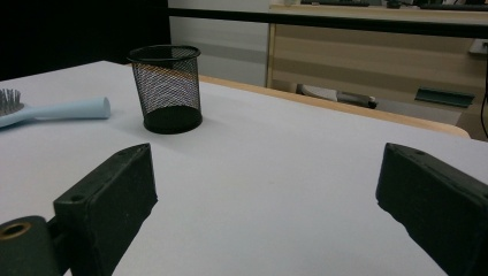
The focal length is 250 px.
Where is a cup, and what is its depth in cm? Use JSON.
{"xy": [165, 66], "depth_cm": 28.6}
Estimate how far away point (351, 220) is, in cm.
20.8
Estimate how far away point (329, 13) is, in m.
1.226
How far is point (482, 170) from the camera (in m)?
0.269
